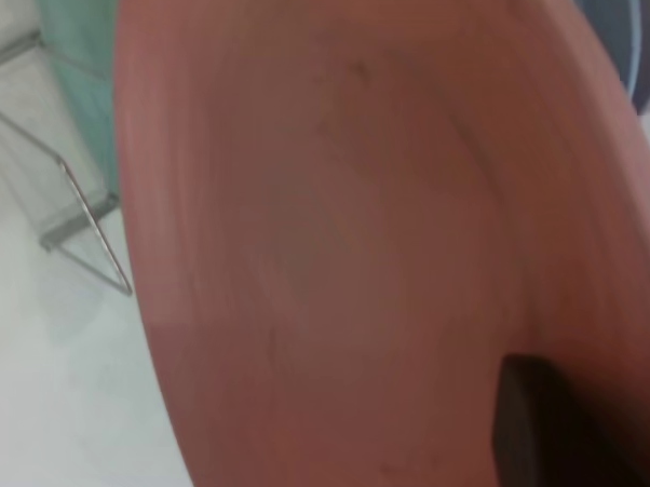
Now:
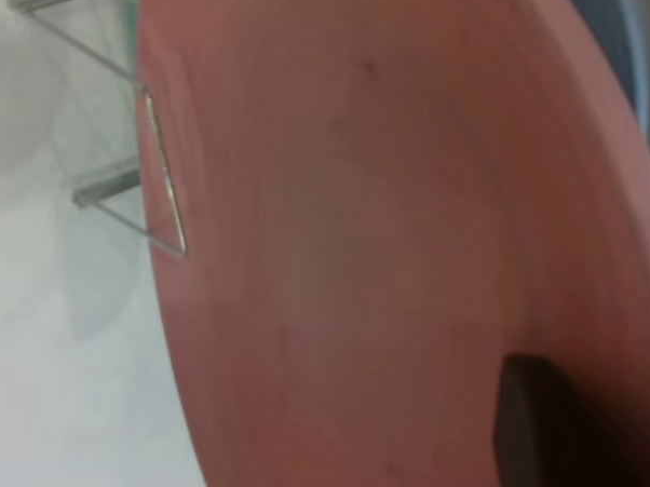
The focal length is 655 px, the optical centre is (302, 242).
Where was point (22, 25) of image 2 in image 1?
out of view
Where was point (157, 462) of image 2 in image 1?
[126, 464]
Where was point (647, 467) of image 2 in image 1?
on the gripper
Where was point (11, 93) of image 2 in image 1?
out of view
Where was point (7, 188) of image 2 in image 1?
out of view
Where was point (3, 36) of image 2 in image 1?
out of view
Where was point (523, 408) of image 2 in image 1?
on the gripper
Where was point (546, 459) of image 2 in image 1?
on the gripper
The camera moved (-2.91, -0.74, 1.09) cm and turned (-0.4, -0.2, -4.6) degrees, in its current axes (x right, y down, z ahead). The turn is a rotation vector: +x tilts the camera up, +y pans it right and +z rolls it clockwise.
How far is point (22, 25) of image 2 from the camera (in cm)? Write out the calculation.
In image 1: out of view, so can't triangulate
Estimated depth ≈ 26.4 cm
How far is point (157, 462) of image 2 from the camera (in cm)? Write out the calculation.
In image 1: (126, 464)
Lens distortion: small
Corrected for the turn = (126, 464) rotated by (0.4, 0.2, 4.6) degrees = (112, 444)
Disparity in x = 112 - 157 = -45 px
Pixels from centre = 112 - 302 = -190 px
Depth = (focal length × move right - pixels from centre × move ahead) / disparity = (655 × (-2.91) - (-190) × 1.09) / (-45) = (-1906.05 - (-207.1)) / (-45) = -1698.95 / (-45) = 37.8 cm
